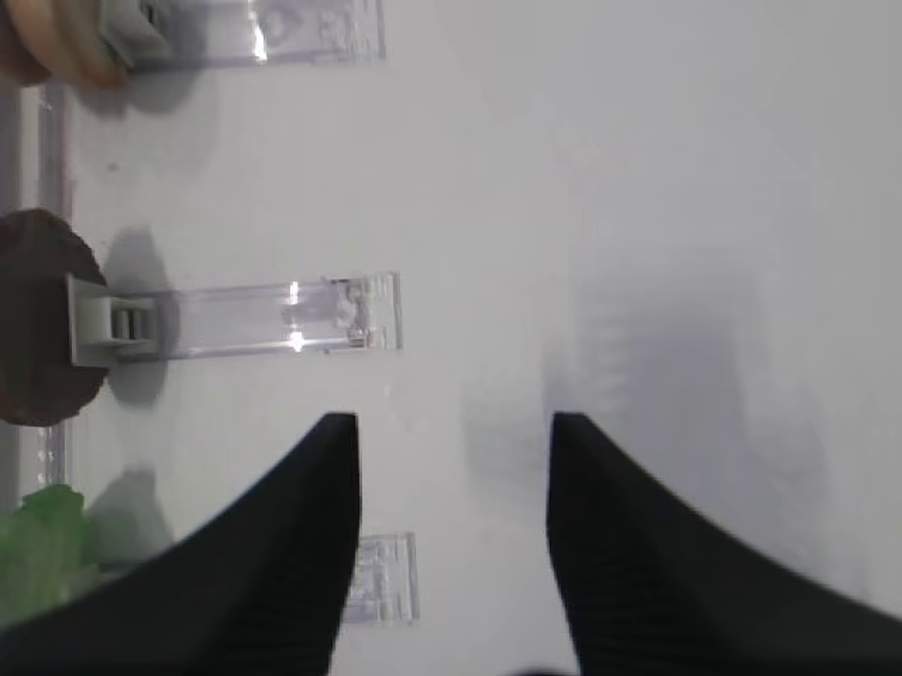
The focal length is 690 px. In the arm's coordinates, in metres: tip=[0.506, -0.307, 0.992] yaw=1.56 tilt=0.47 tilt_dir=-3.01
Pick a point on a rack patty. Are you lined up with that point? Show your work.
Rack patty: pixel (35, 317)
Spot straight below the gripper: (481, 404)
Gap right in the picture ≈ -0.176 m
Gap up in the picture ≈ 0.036 m
Picture right, in the arm's axes = (cos(yaw), sin(yaw)) = (cos(1.56), sin(1.56)) = (0.011, 1.000)
Picture up, in the arm's axes = (-sin(yaw), cos(yaw)) = (-1.000, 0.011)
Move = gap right × picture right + gap up × picture up = -0.176 × (0.011, 1.000) + 0.036 × (-1.000, 0.011) = (-0.038, -0.176) m
Target = tip + move = (0.506, -0.307) + (-0.038, -0.176) = (0.468, -0.483) m
Distance to move = √((-0.038)² + (-0.176)²) = 0.180 m
Lined up (within 0.02 m)? 0.180 ≥ 0.02, so no
